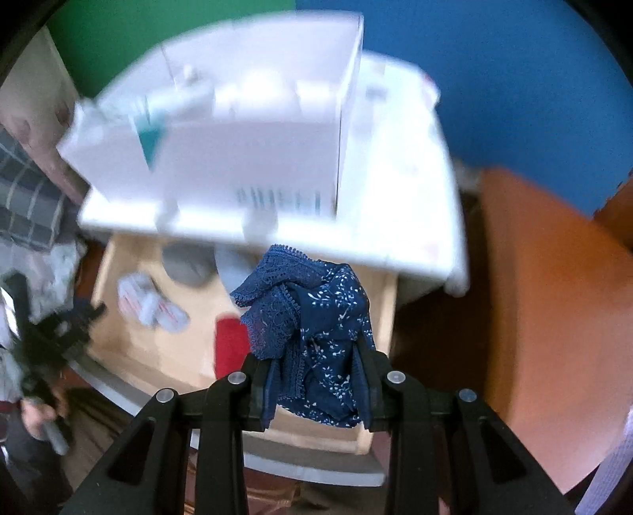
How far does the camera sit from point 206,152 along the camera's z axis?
14.4 centimetres

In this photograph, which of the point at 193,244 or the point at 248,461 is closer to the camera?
the point at 248,461

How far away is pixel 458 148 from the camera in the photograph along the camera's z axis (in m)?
0.476

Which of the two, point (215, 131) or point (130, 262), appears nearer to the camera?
point (215, 131)

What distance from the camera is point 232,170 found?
0.163 metres

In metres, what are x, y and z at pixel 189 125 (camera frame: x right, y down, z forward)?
(-0.077, -0.089, 0.118)

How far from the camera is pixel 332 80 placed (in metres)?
0.261

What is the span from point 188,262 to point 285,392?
0.902 ft

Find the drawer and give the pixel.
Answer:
(380, 301)

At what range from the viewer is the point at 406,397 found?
66mm

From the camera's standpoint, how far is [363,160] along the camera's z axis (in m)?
0.220

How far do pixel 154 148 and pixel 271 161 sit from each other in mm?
96

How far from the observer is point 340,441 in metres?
0.202

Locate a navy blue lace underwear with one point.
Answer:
(309,317)

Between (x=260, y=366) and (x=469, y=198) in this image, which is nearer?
(x=260, y=366)

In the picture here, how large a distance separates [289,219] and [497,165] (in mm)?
616

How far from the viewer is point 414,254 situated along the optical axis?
19.1 cm

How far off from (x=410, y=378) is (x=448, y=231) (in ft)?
0.546

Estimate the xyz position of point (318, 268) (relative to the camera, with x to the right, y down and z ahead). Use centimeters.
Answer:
(0.1, 0.0, 9.7)
